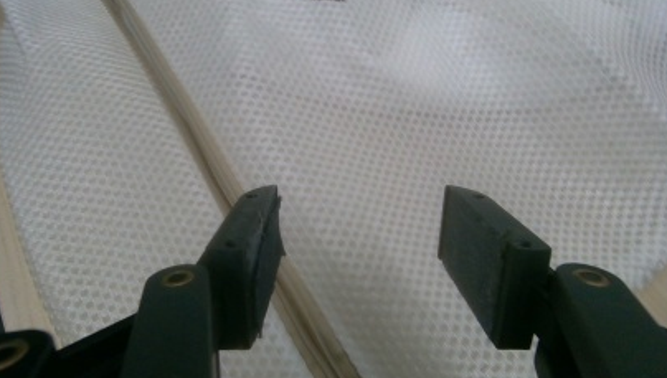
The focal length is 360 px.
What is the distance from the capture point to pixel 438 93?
210 mm

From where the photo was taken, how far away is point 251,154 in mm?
176

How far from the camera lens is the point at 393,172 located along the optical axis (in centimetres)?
18.7

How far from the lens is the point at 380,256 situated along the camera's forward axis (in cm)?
15.9

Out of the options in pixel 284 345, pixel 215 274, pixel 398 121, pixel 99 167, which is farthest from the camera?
pixel 398 121

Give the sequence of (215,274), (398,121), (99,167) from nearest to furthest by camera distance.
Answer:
(215,274), (99,167), (398,121)

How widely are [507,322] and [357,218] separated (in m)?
0.098

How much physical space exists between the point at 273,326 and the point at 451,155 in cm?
12.6

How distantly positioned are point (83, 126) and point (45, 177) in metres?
0.031

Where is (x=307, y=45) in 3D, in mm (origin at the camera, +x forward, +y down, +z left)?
(216, -87, 16)

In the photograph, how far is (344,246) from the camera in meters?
0.160

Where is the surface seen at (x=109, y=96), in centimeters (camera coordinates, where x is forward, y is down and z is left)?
(18.9, -4.9, 12.0)

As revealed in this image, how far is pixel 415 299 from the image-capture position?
0.151m

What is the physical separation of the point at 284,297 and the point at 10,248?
0.119 m

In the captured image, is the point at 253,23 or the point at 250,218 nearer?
the point at 250,218

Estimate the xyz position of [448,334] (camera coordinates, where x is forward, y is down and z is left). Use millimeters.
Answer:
(145, 59, -46)

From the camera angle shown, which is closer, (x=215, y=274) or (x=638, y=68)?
(x=215, y=274)

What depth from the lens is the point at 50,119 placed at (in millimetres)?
178

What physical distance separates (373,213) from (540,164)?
0.322 ft

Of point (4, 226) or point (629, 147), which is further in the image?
point (629, 147)

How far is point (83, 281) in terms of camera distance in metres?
0.146

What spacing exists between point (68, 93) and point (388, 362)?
20.6 centimetres

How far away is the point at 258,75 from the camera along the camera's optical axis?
7.84 inches
